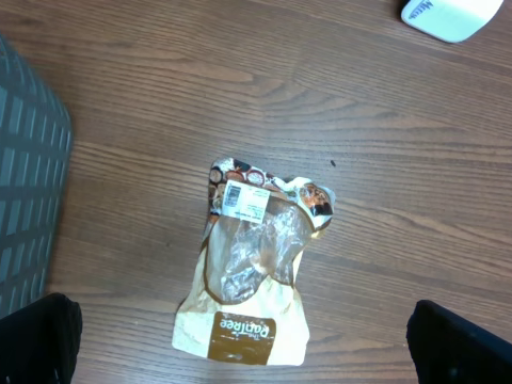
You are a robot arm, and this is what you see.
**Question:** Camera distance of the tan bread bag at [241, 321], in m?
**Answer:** 0.37m.

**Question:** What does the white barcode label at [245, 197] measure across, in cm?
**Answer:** Something like 5cm.

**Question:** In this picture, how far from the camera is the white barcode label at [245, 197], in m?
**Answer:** About 0.38m from the camera.

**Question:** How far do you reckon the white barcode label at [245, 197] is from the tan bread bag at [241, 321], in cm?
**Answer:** Roughly 13cm.

